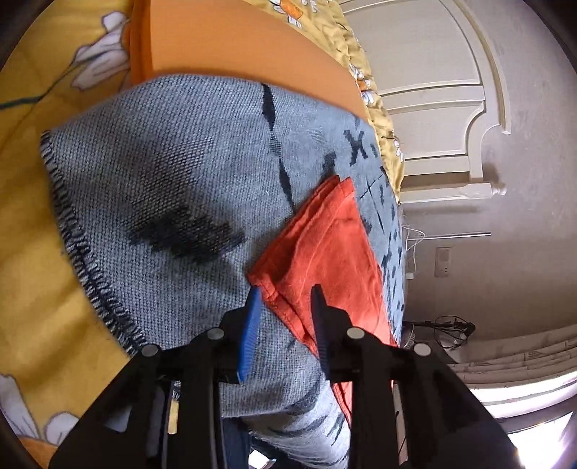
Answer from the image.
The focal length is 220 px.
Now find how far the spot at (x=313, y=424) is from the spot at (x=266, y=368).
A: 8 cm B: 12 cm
B
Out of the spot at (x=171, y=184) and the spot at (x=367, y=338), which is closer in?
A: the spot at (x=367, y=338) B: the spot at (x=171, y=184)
A
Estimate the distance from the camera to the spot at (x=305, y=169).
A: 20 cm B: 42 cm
A
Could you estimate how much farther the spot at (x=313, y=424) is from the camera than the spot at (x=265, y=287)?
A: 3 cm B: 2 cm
A
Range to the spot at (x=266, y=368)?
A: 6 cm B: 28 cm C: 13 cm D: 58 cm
C
